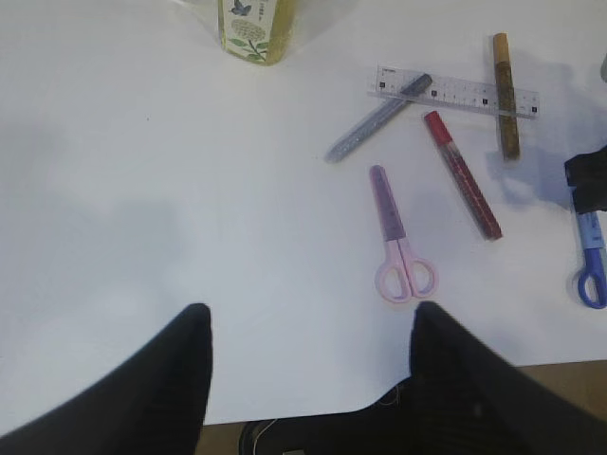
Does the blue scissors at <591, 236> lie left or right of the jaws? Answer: It's right for the blue scissors at <591, 236>.
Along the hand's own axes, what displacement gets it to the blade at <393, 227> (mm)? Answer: The TCP reaches the blade at <393, 227> after a tool-frame translation of 74 millimeters to the right, 86 millimeters down and 274 millimeters forward.
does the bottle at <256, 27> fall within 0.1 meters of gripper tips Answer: no
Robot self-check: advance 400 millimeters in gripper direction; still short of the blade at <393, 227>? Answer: no
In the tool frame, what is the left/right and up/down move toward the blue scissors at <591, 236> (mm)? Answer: Go 258 millimeters to the right and 103 millimeters down.
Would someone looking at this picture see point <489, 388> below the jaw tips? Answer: Yes.
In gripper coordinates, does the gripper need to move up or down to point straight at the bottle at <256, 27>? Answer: In the gripper's frame, pointing straight at the bottle at <256, 27> requires the gripper to move up.
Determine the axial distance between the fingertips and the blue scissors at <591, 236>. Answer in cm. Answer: Estimated 29.4 centimeters.
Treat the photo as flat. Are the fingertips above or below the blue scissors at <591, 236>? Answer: The fingertips appear below the blue scissors at <591, 236> in the photo.
